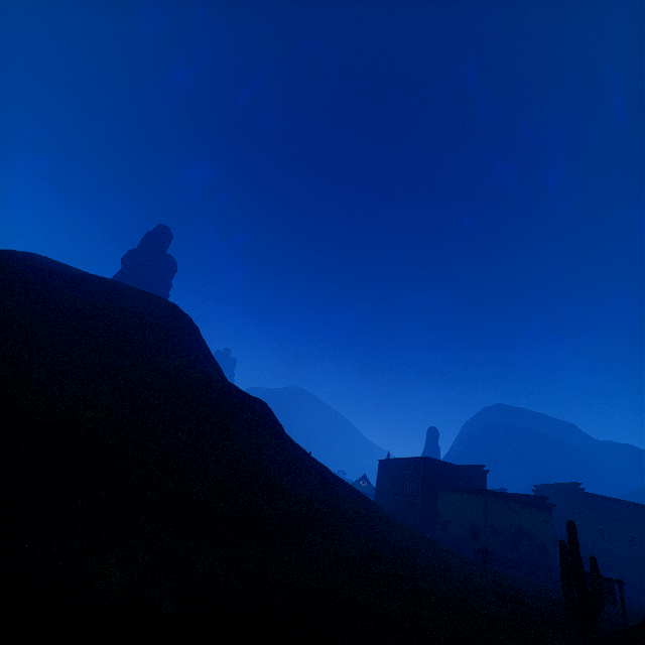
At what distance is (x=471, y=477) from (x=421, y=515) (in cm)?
1110

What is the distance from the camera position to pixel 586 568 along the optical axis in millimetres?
46062

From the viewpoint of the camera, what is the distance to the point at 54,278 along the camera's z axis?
34.0 metres

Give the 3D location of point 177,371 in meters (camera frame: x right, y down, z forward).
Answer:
(-12.74, 4.31, 28.41)

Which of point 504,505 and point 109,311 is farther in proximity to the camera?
point 504,505

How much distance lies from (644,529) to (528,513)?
73.2 ft

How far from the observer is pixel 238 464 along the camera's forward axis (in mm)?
20062

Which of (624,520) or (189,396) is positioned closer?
(189,396)

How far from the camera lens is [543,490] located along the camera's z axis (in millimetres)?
58906

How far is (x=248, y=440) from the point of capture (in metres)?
25.2

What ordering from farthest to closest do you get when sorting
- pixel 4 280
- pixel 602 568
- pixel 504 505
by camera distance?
pixel 602 568 → pixel 504 505 → pixel 4 280

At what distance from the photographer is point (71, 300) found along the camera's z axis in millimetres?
29562

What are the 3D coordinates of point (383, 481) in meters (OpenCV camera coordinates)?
(11.58, 30.15, 61.25)

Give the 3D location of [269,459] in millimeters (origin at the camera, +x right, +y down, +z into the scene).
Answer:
(-4837, 12485, 29484)

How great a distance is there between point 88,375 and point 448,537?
4709cm

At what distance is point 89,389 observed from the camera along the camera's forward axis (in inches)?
762

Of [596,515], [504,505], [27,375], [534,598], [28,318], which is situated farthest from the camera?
[596,515]

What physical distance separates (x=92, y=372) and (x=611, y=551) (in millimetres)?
67978

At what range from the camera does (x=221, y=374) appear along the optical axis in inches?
1740

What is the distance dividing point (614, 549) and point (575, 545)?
49630 mm

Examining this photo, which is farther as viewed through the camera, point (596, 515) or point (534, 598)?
point (596, 515)

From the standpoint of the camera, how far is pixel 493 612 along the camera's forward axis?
46.5ft

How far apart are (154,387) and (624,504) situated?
66.3 m
